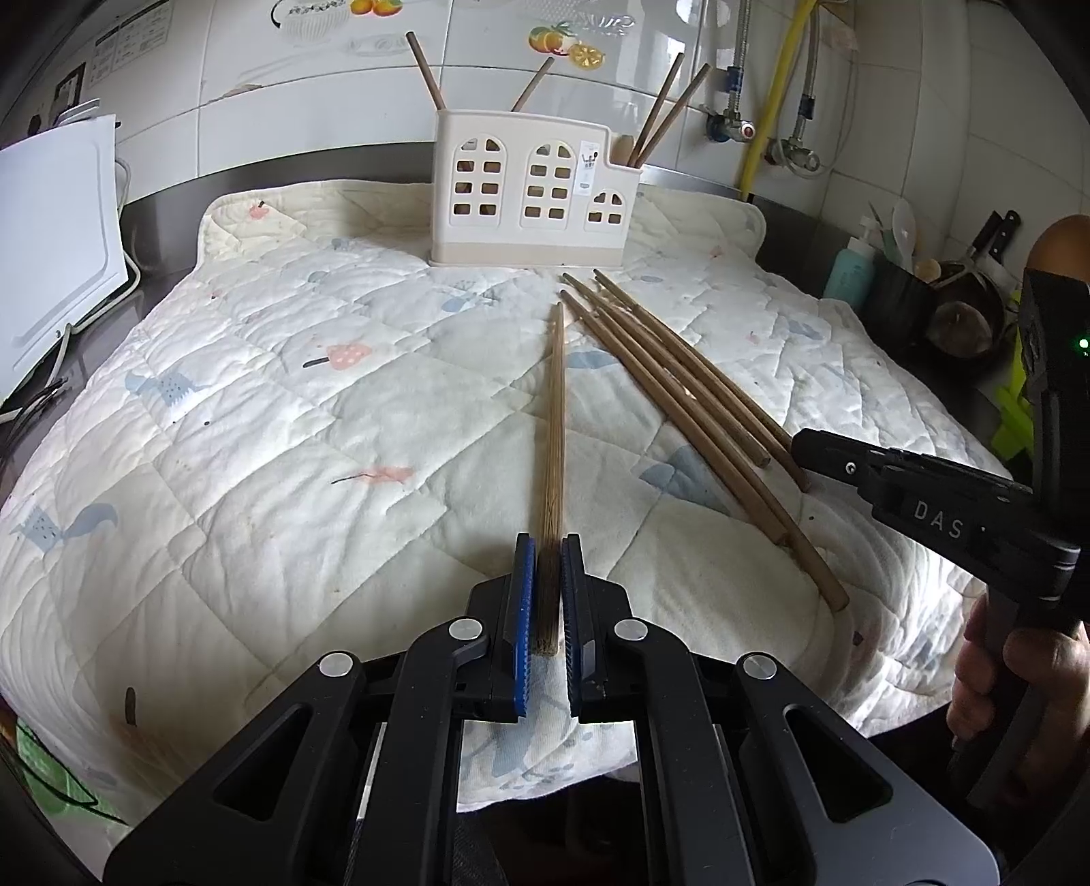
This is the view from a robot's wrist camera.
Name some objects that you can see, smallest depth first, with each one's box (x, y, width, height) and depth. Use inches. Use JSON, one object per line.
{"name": "white quilted mat", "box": [0, 182, 999, 640], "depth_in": 6.2}
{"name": "white panel", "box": [441, 67, 241, 101], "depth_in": 16.6}
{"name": "white panel", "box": [821, 172, 78, 64], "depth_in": 19.6}

